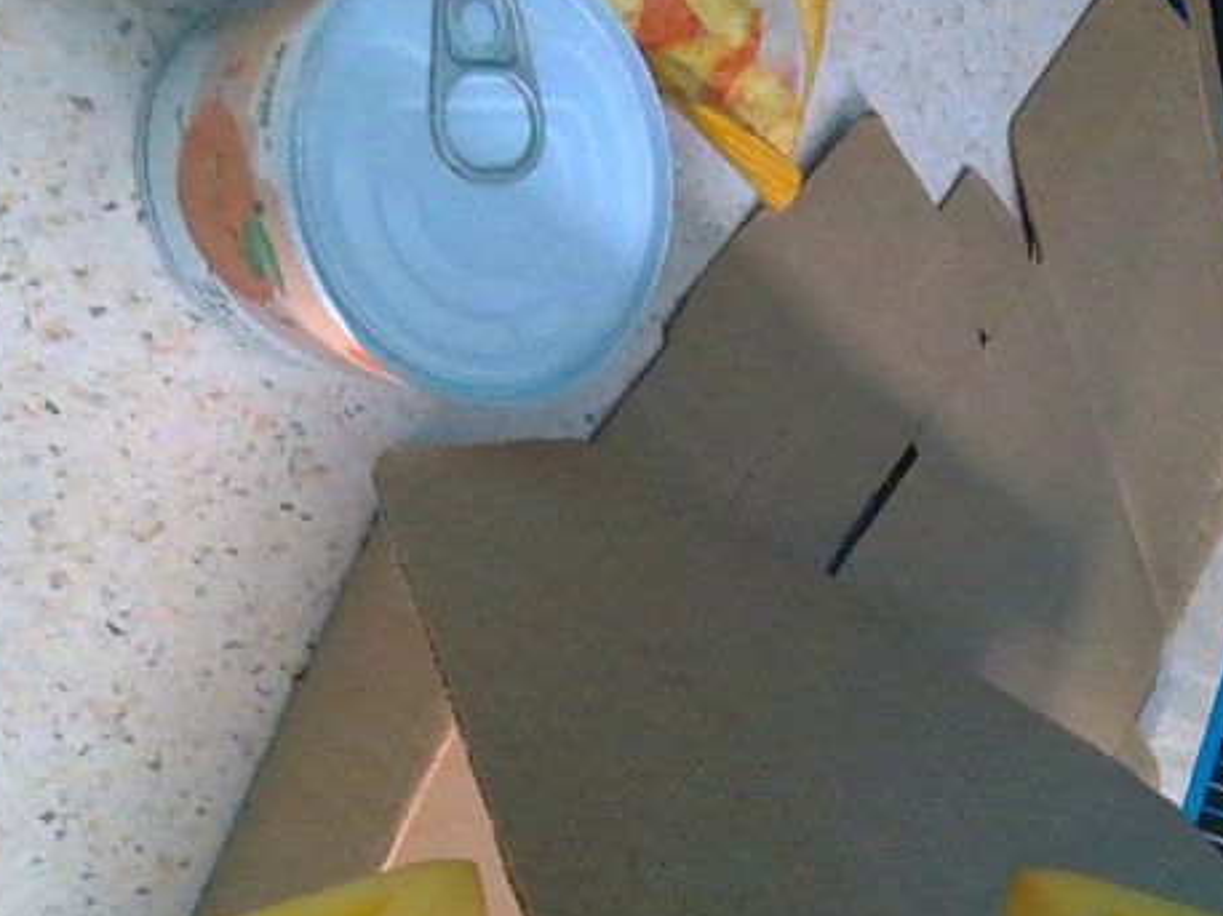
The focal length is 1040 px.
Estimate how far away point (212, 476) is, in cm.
20.7
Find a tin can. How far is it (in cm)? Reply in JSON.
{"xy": [423, 156], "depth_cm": 16.2}
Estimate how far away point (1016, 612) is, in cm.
46.6
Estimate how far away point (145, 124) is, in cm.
18.6
